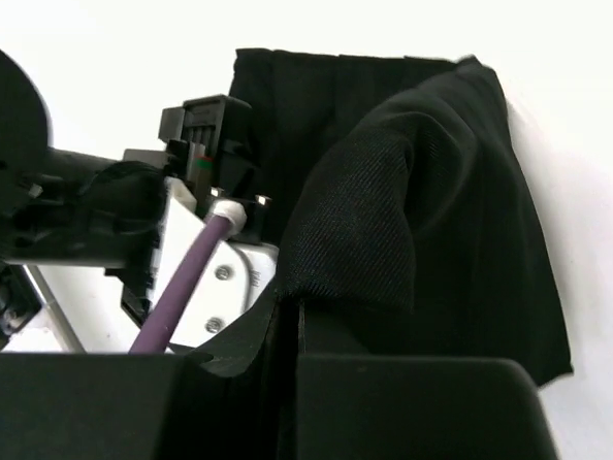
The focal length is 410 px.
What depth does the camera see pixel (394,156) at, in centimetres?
around 13.1cm
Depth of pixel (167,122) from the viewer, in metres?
around 0.251m
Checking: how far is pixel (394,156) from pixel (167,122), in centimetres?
around 17.1cm
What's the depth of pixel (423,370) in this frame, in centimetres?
around 3.3cm
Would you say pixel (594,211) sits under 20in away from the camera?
yes
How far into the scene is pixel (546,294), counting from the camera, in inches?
around 10.5in
